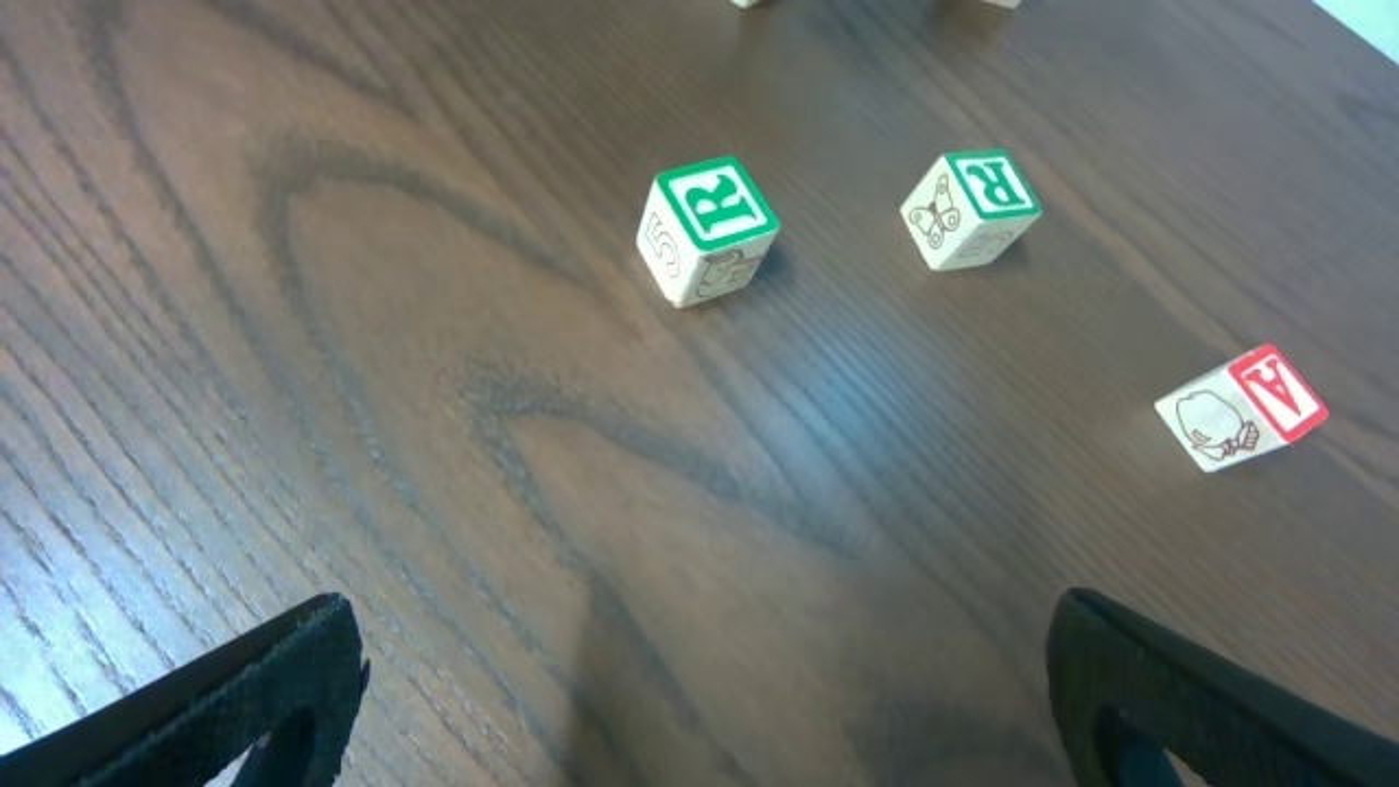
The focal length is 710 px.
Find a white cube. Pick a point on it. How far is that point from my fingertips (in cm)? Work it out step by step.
Where the fingertips would meet: at (691, 650), depth ≈ 9.5 cm
White cube: at (1247, 412), depth ≈ 23.0 cm
Ahead = object depth - fingertip depth = 23.0 - 9.5 = 13.5 cm
Right of the fingertips ≈ 18.2 cm
Down from the fingertips ≈ -2.8 cm
Straight-line distance = √(ahead² + right² + down²) = √(13.5² + 18.2² + (-2.8)²) = 22.8 cm
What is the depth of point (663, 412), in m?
0.21
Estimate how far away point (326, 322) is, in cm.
19.3
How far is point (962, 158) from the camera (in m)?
0.24
